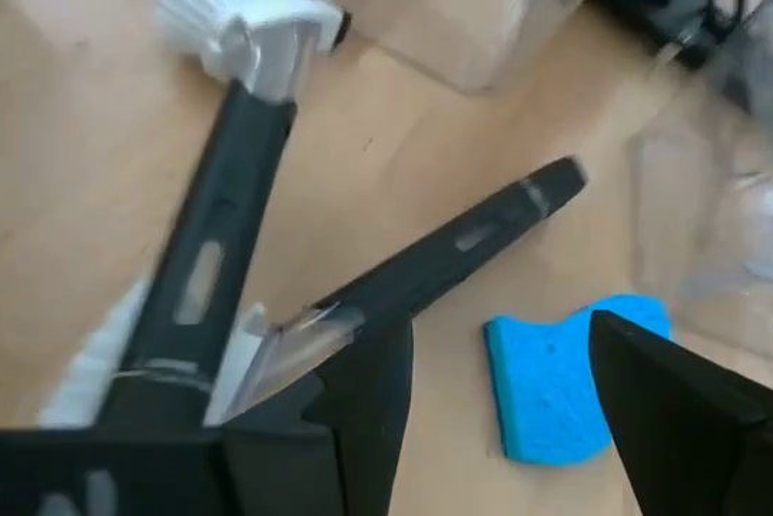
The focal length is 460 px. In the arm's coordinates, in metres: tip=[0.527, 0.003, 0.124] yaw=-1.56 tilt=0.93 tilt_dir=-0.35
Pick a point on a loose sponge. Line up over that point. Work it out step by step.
Loose sponge: pixel (566, 393)
Going straight down, the gripper lands at: (362, 413)
Gap right in the image ≈ 0.095 m
Gap up in the image ≈ 0.014 m
Image right, in the arm's axes = (cos(yaw), sin(yaw)) = (cos(-1.56), sin(-1.56)) = (0.011, -1.000)
Image up, in the arm's axes = (-sin(yaw), cos(yaw)) = (1.000, 0.011)
Move = gap right · image right + gap up · image up = 0.095 · (0.011, -1.000) + 0.014 · (1.000, 0.011) = (0.015, -0.095) m
New position = tip + move = (0.527, 0.003) + (0.015, -0.095) = (0.542, -0.092) m
Distance to move = √(0.015² + (-0.095)²) = 0.096 m
Lined up to begin with (within 0.02 m)? 0.096 ≥ 0.02, so no
